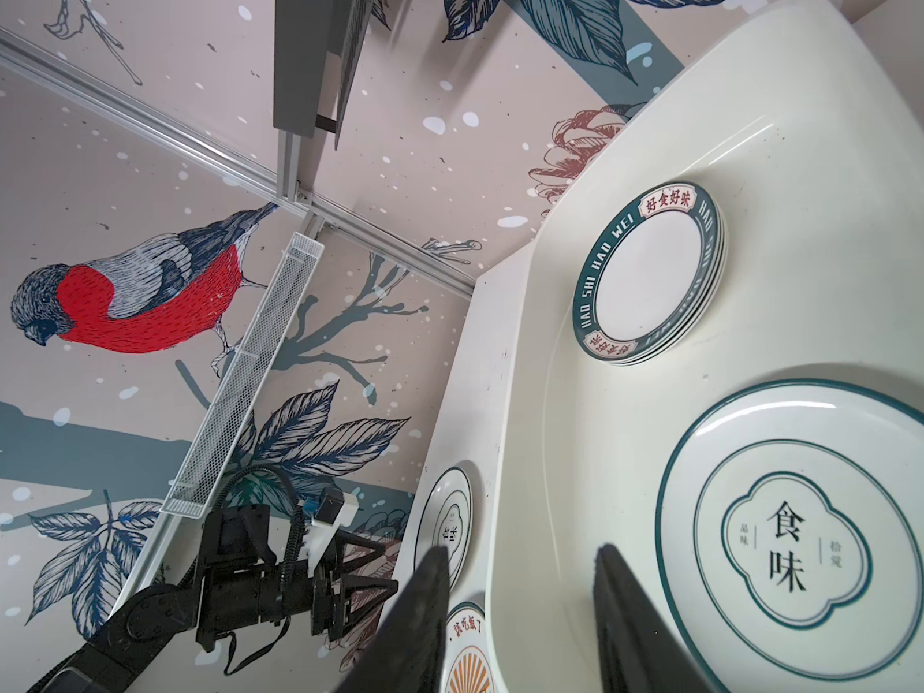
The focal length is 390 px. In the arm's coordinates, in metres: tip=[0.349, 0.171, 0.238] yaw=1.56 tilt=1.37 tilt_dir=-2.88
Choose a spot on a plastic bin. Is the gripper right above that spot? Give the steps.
Plastic bin: pixel (838, 150)
Going straight down, the gripper lands at: (873, 644)
Error right in the image ≈ 0.133 m (measured parallel to the ground, though from here the point appears left of the landing spot)
Error up in the image ≈ 0.272 m
Image right, in the arm's axes = (cos(yaw), sin(yaw)) = (cos(1.56), sin(1.56)) = (0.011, 1.000)
Image up, in the arm's axes = (-sin(yaw), cos(yaw)) = (-1.000, 0.011)
Move = error right · image right + error up · image up = 0.133 · (0.011, 1.000) + 0.272 · (-1.000, 0.011) = (-0.271, 0.136) m
New position = tip + move = (0.349, 0.171) + (-0.271, 0.136) = (0.078, 0.307) m
Length of the move = √((-0.271)² + 0.136²) = 0.303 m
Lined up (within 0.02 m)? 0.303 ≥ 0.02, so no
